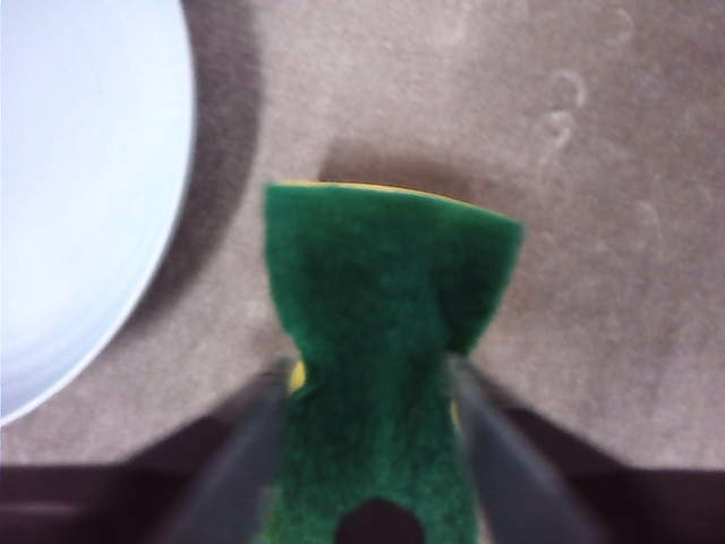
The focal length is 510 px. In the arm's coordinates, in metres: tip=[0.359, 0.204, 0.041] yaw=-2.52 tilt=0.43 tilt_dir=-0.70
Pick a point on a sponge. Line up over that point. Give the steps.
Sponge: pixel (389, 277)
Spot straight below the gripper: (370, 369)
Gap right in the picture ≈ 0.005 m
Gap up in the picture ≈ 0.024 m
Picture right, in the arm's axes = (cos(yaw), sin(yaw)) = (cos(-2.52), sin(-2.52)) = (-0.813, -0.582)
Picture up, in the arm's axes = (-sin(yaw), cos(yaw)) = (0.582, -0.813)
Move = gap right · picture right + gap up · picture up = 0.005 · (-0.813, -0.582) + 0.024 · (0.582, -0.813) = (0.010, -0.022) m
New position = tip + move = (0.359, 0.204) + (0.010, -0.022) = (0.369, 0.182) m
Length of the move = √(0.010² + (-0.022)²) = 0.024 m
Already lined up (within 0.02 m)? 0.024 ≥ 0.02, so no
